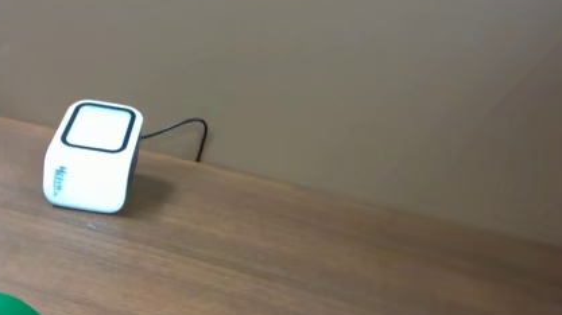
Set the gripper width for the white scanner at column 92, row 155: how wide is it? Use mm. A rough figure will do. Tell me briefly.
Answer:
94 mm
What is the distance between the camera and the white scanner at column 92, row 155? Use mm. A rough figure will do. Tell me briefly.
Answer:
463 mm or so.
